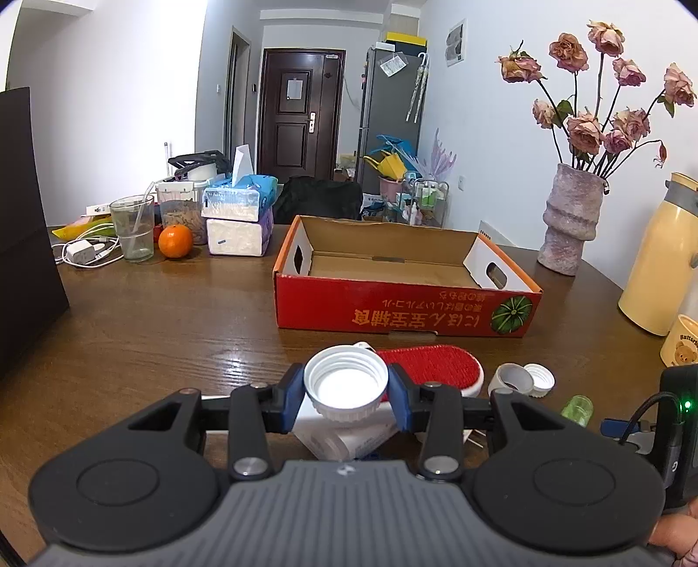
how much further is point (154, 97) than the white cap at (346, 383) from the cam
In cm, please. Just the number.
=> 193.6
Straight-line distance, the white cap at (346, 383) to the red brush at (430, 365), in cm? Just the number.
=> 10.1
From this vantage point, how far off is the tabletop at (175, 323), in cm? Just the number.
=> 36.0
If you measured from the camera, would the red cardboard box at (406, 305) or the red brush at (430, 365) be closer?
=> red brush
